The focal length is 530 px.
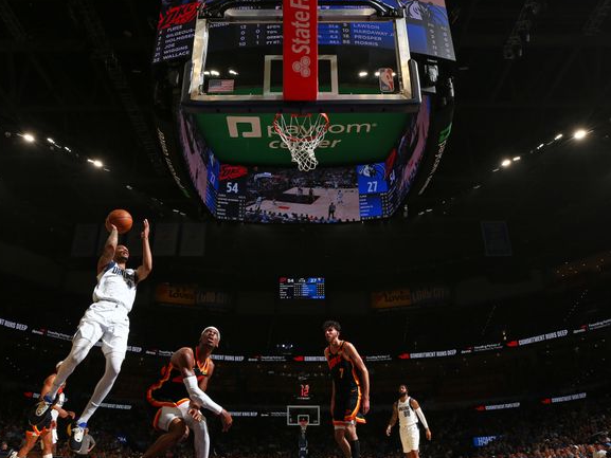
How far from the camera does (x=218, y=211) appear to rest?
11.7 m

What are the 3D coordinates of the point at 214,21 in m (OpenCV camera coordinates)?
(-1.14, -2.60, 6.64)

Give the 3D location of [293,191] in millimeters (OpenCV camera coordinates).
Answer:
(-272, -840, 12030)

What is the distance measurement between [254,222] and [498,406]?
21.4 m

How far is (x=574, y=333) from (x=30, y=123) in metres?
25.0

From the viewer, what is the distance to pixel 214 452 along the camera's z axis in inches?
1111

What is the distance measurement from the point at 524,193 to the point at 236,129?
1537cm

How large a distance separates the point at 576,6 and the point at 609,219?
17.4m

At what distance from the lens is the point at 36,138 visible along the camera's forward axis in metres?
15.0

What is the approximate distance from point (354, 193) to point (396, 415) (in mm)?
5028

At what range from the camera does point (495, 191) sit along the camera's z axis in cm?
2194

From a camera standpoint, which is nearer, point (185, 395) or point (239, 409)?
point (185, 395)

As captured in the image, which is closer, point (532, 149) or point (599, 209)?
point (532, 149)

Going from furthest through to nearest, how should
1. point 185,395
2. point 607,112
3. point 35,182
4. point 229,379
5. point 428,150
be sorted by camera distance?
point 229,379, point 35,182, point 607,112, point 428,150, point 185,395

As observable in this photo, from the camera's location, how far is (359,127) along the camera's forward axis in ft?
35.6

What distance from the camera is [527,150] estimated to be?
16706mm

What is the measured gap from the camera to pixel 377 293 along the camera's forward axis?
32031 mm

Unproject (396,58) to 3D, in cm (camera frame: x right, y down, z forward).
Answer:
(109, -204, 641)

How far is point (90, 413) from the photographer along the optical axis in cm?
507

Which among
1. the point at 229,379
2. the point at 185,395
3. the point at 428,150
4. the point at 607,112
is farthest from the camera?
the point at 229,379

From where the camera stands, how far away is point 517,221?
1012 inches

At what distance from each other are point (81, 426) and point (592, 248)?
2830 centimetres
